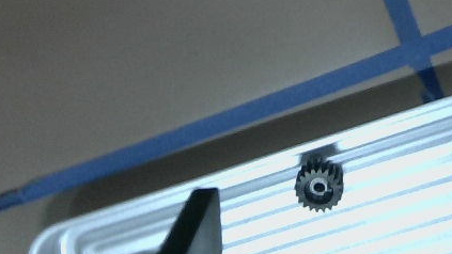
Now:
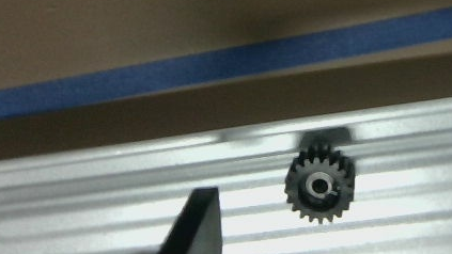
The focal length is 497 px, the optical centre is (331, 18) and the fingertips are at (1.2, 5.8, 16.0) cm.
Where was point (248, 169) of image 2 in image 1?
[268, 184]
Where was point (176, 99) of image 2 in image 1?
[210, 146]
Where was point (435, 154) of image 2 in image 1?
[395, 150]
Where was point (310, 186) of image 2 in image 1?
[312, 188]
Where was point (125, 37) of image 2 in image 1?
[167, 111]
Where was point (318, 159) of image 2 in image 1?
[313, 170]
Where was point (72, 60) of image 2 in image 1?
[133, 132]
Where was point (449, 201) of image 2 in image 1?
[412, 180]
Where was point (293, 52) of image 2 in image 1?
[283, 100]
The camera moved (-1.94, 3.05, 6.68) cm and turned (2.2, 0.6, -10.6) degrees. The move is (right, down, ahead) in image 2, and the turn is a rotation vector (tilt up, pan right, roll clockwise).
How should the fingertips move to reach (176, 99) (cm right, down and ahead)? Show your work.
Match in image 1: (210, 146)
Lens distortion: small
Without the rotation = (210, 146) rotated by (-2.2, -0.6, 10.6) degrees = (180, 141)
Parallax in y = 141 − 99 = 42 px
Pixels from centre = 141 − 18 = 123 px
Depth = (focal length × move down − pixels from centre × move ahead) ÷ parallax = (497 × 3.05 − 123 × 6.68) ÷ 42 = (1515.85 − 821.64) ÷ 42 = 694.21 ÷ 42 = 16.5 cm
Right of the camera = (x − centre x) × depth ÷ focal length = (176 − 331) × 16.5 ÷ 497 = -5.1 cm
Down from the camera = (y − centre y) × depth ÷ focal length = (99 − 18) × 16.5 ÷ 497 = 2.7 cm
From the fingertips = (right, down, depth) − fingertips = (-5.1, 2.7, 16.5) − (1.2, 5.8, 16.0) = (-6.3, -3.1, 0.5) cm
Would the fingertips close on that exact spot? no
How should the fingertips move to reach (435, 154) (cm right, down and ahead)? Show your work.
Match in image 1: (395, 150)
Lens distortion: small
Without the rotation = (395, 150) rotated by (-2.2, -0.6, 10.6) degrees = (363, 180)
Parallax in x = 363 − 435 = -72 px
Pixels from centre = 363 − 331 = 32 px
Depth = (focal length × move right − pixels from centre × move ahead) ÷ parallax = (497 × (-1.94) − 32 × 6.68) ÷ (-72) = (-964.18 − 213.76) ÷ (-72) = -1177.94 ÷ (-72) = 16.4 cm
Right of the camera = (x − centre x) × depth ÷ focal length = (435 − 331) × 16.4 ÷ 497 = 3.4 cm
Down from the camera = (y − centre y) × depth ÷ focal length = (154 − 18) × 16.4 ÷ 497 = 4.5 cm
From the fingertips = (right, down, depth) − fingertips = (3.4, 4.5, 16.4) − (1.2, 5.8, 16.0) = (2.2, -1.3, 0.4) cm
Would the fingertips close on that exact spot? maybe
